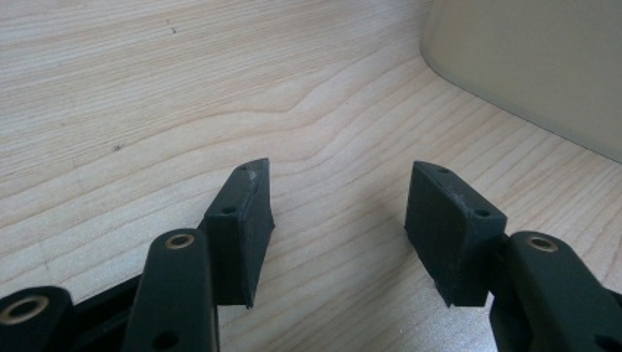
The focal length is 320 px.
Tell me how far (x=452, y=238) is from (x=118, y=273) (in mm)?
96

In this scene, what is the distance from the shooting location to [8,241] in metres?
0.100

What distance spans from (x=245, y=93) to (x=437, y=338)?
0.115 metres

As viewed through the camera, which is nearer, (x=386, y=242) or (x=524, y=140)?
(x=386, y=242)

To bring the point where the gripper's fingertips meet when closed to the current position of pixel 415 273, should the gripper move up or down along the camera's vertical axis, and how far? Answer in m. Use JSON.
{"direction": "down", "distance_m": 0.024}

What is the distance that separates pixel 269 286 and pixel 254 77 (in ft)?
0.298

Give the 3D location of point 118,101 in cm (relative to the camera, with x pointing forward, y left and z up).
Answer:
(13.1, 8.0, 3.1)

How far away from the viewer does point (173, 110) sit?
0.130 meters

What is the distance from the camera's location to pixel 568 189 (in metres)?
0.122

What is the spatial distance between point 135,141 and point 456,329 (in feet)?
0.422

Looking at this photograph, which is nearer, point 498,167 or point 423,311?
point 423,311

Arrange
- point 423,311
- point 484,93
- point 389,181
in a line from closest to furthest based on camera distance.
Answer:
point 423,311, point 389,181, point 484,93

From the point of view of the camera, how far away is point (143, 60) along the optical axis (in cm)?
14.3

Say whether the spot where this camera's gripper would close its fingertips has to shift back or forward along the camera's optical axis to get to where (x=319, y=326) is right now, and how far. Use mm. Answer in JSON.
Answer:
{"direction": "back", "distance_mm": 20}

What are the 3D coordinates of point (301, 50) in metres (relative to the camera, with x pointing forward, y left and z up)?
(0.152, 0.005, 0.060)

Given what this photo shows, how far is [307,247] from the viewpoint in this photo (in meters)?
0.105

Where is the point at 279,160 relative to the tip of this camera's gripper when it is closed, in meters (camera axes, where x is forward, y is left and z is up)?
(0.008, 0.022, 0.013)

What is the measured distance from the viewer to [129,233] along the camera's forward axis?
10.4 cm

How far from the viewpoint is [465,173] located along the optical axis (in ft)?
0.404

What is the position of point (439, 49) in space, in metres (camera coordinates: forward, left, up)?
(0.142, -0.058, 0.057)

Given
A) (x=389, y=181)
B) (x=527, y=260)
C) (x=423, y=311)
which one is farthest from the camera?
(x=389, y=181)

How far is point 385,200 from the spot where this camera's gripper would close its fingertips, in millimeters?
17

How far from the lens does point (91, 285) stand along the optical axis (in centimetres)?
9.5

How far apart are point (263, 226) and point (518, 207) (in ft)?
0.311

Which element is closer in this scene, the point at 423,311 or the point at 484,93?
the point at 423,311

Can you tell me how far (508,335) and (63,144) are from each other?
150mm

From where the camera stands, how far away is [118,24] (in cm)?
15.4
